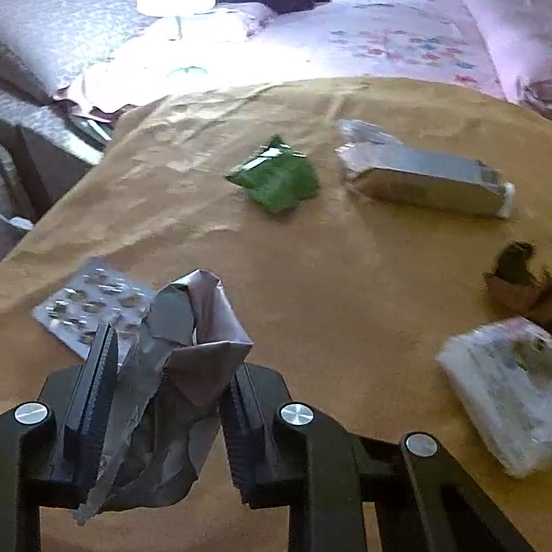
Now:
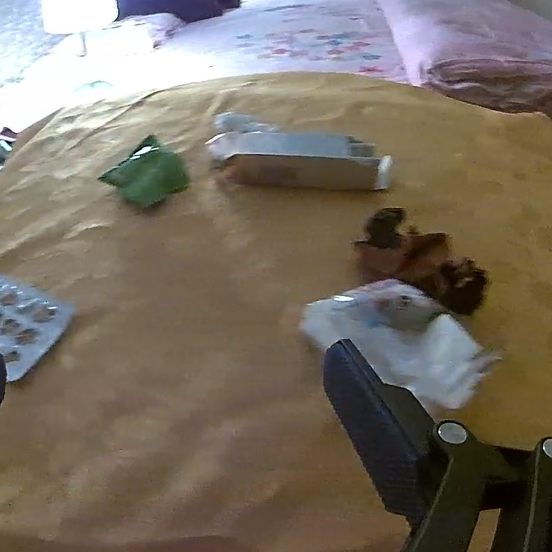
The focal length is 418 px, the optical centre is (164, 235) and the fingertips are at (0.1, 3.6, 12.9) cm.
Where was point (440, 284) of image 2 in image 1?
out of view
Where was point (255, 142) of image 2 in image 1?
[389, 157]
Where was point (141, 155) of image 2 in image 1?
[271, 157]
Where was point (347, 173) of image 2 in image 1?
[475, 198]
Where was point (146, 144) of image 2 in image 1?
[274, 144]
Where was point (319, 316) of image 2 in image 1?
[460, 350]
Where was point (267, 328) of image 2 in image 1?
[402, 356]
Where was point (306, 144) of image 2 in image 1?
[439, 165]
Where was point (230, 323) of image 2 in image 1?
[367, 348]
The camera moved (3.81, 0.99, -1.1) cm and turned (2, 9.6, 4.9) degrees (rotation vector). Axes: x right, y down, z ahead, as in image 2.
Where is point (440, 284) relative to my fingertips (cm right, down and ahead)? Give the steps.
Match in image 1: out of view, so can't triangulate
Depth by eye: about 15.4 cm
Right of the camera: about 12.1 cm
Down from the camera: about 2.2 cm
Offset = (right, down, depth) - fingertips = (12.1, 2.2, 15.4) - (0.1, 3.6, 12.9) = (12.0, -1.4, 2.5) cm
Would closing now pinch that exact spot? no
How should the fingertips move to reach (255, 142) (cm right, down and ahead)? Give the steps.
Match in image 1: (389, 157)
Lens distortion: too large to triangulate
Depth by eye: about 27.2 cm
Right of the camera: about 6.1 cm
Down from the camera: about -6.3 cm
Offset = (right, down, depth) - fingertips = (6.1, -6.3, 27.2) - (0.1, 3.6, 12.9) = (6.0, -9.9, 14.3) cm
Would closing now pinch that exact spot? no
